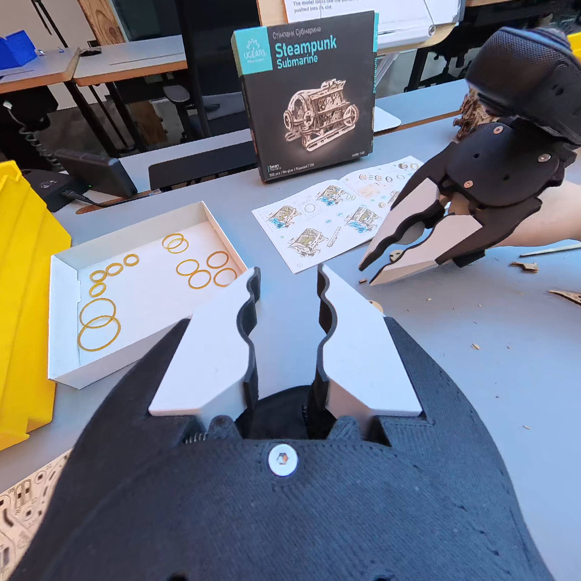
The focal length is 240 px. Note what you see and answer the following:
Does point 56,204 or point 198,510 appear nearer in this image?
point 198,510

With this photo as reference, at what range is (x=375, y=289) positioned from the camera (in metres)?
0.269

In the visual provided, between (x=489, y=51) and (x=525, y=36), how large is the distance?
0.046 ft

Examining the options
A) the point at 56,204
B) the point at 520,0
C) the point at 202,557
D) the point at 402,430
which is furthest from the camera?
the point at 520,0

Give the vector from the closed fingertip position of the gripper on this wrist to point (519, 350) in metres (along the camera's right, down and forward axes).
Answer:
(0.207, 0.069, 0.067)

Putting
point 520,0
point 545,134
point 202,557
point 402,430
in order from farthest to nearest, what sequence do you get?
1. point 520,0
2. point 545,134
3. point 402,430
4. point 202,557

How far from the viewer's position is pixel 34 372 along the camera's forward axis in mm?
205

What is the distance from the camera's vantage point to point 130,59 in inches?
49.85

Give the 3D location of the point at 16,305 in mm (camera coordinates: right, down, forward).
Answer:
(-238, 13, 212)

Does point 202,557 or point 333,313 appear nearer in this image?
point 202,557

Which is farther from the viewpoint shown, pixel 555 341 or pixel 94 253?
pixel 94 253

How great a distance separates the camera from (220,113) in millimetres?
1113

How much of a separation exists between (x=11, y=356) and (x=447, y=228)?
1.195ft

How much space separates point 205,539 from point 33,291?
309mm

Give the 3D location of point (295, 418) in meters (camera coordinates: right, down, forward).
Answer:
(0.004, 0.095, 0.182)

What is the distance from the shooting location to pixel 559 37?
0.110 metres

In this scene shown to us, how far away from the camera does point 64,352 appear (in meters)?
0.224

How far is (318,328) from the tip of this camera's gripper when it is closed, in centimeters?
11.0

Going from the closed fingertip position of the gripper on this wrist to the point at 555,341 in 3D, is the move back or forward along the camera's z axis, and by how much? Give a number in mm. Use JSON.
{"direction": "forward", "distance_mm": 70}

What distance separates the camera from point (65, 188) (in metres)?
0.397

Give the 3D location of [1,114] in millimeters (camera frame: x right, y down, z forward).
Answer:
(-1310, -801, 1107)

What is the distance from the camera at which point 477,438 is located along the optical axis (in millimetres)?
57

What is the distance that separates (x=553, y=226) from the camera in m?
0.203

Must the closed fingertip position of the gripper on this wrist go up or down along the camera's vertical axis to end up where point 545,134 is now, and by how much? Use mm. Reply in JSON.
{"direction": "up", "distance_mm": 94}

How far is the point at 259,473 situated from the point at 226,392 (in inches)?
0.97

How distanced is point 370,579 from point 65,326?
12.30 inches

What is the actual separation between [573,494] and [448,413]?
0.205 m
